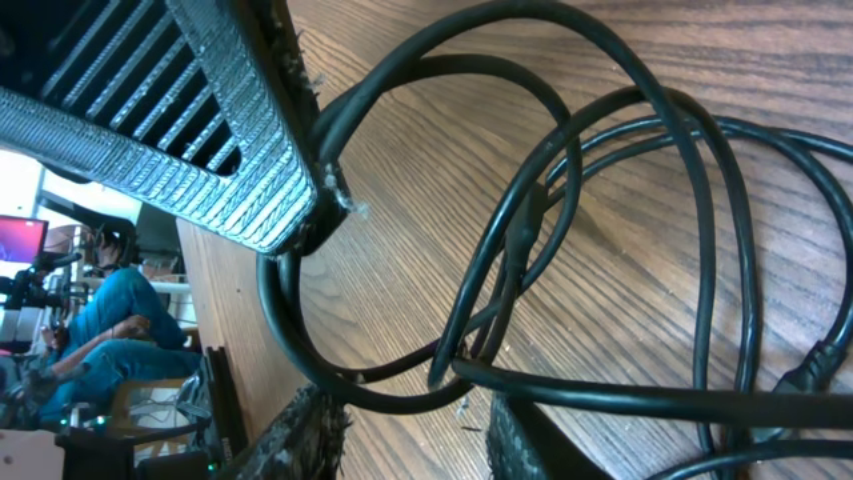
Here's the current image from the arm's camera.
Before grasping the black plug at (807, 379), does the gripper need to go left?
No.
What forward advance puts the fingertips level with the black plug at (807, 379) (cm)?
Approximately 3.2 cm.
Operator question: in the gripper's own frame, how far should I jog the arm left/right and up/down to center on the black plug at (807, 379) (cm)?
Right by 12.0 cm, then down by 2.5 cm.
